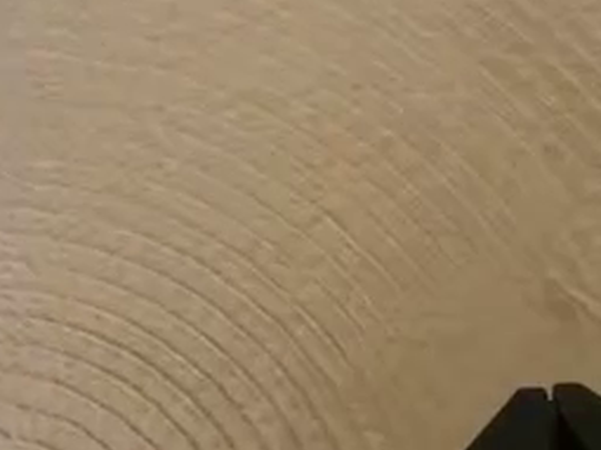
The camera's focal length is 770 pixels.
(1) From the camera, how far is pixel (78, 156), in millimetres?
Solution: 169 millimetres
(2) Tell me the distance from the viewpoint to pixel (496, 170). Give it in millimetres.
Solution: 144 millimetres
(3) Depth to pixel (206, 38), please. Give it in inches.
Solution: 6.6 inches
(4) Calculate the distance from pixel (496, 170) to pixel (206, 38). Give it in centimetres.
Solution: 6.6 centimetres
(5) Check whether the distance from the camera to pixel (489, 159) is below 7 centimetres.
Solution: no
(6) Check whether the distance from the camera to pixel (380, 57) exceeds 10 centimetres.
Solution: yes
